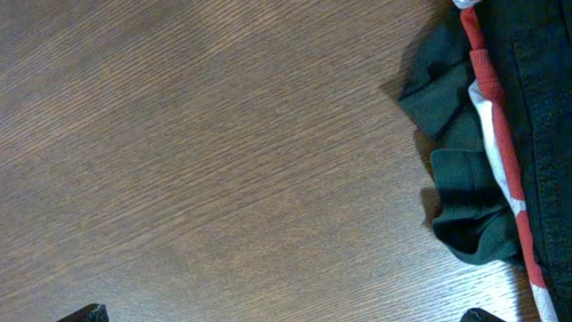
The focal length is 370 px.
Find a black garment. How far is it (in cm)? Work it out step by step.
Location: (475, 227)
Edge pixels: (425, 41), (483, 263)
Size in pixels = √((483 - 425)² + (263 - 41)²) = 229 px
Actual size ≈ 14.6 cm
Distance from the camera = focal length · actual size / size in pixels = 370 · 14.6 / 229 = 23.6 cm
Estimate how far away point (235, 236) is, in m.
0.273
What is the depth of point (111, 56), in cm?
26.3
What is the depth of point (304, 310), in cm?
27.5
